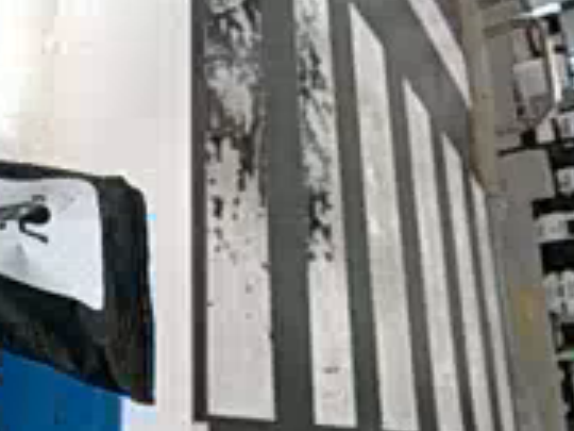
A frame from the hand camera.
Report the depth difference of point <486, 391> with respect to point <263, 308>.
2.86 m

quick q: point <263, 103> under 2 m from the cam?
No

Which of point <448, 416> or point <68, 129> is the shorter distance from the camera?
Point <68, 129>

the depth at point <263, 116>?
2.59 m

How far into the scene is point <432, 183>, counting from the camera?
4.87 m

